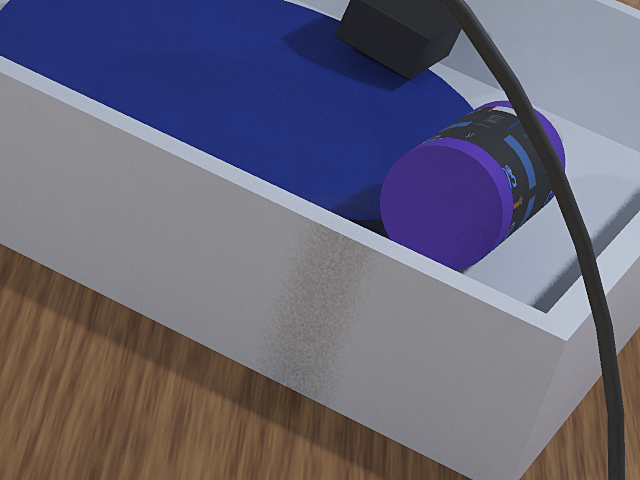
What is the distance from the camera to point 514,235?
105.9cm

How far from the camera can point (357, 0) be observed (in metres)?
1.13

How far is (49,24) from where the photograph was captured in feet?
3.56

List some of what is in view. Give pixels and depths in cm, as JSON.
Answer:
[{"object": "bottle", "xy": [468, 186], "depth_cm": 92.2}]

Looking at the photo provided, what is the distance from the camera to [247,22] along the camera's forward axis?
116.6 centimetres

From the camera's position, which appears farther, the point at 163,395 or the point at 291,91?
the point at 291,91

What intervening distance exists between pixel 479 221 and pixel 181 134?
18.7 centimetres

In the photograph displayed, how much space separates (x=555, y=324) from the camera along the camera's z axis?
2.719 feet

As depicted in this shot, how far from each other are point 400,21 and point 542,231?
142mm

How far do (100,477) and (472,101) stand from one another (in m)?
0.47

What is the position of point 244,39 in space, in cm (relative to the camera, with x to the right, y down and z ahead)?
(-4.1, -10.9, 115.7)

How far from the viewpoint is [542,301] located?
1005 mm

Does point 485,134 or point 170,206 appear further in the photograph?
point 485,134

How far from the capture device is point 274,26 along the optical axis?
3.836ft

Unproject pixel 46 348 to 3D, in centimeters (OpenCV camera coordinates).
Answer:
(-11.0, 4.4, 85.4)

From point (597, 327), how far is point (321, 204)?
12.80 inches

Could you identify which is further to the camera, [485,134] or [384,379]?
[485,134]

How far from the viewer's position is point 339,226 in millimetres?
851
